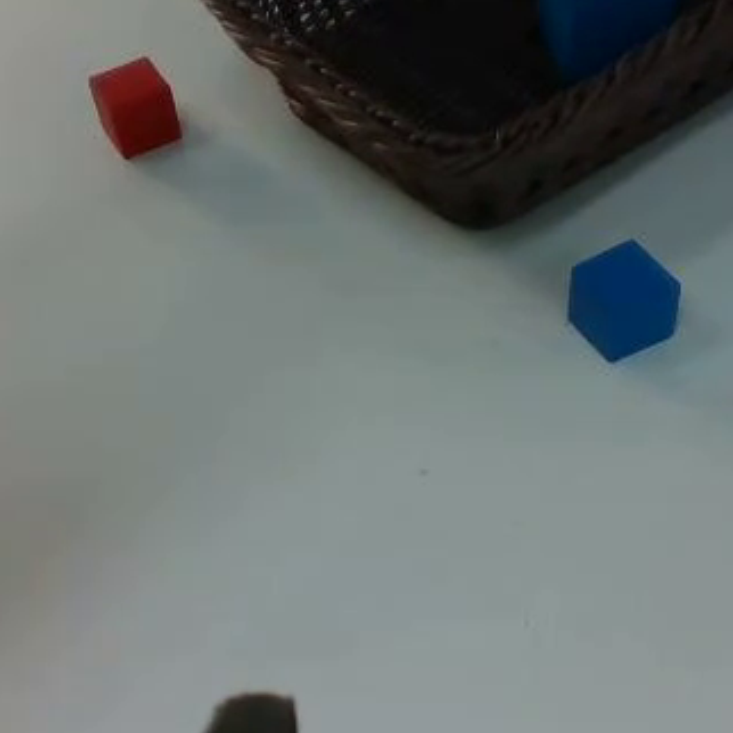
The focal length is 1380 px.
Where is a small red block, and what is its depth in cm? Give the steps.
Pixel: (133, 92)
Edge pixels: (122, 67), (152, 149)
Size in the image = √((152 - 122)² + (149 - 67)²) = 87 px
True size ≈ 3.7 cm
Distance from the camera = focal length · true size / size in the image = 1380 · 3.7 / 87 = 58.7 cm
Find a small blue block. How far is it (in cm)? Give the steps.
Pixel: (622, 290)
Edge pixels: (572, 324), (673, 277)
Size in the image = √((673 - 572)² + (324 - 277)²) = 111 px
True size ≈ 4.2 cm
Distance from the camera = focal length · true size / size in the image = 1380 · 4.2 / 111 = 52.2 cm
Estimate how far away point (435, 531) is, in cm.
47.7
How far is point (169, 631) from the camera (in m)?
0.459
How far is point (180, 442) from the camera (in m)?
0.514
